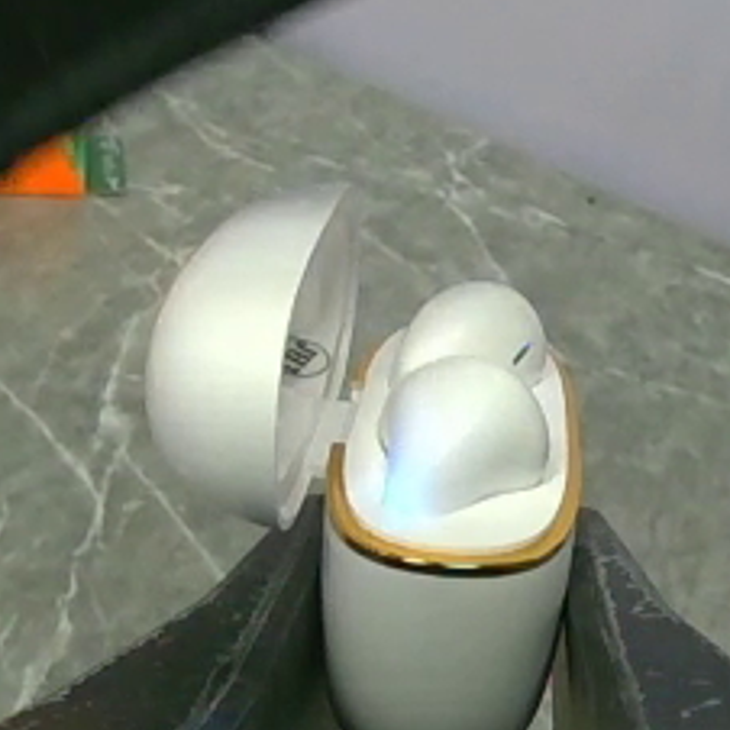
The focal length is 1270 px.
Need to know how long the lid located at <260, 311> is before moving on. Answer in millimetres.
31
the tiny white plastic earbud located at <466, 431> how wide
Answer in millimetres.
14
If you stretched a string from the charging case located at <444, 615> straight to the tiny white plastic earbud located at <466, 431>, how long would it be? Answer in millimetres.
16
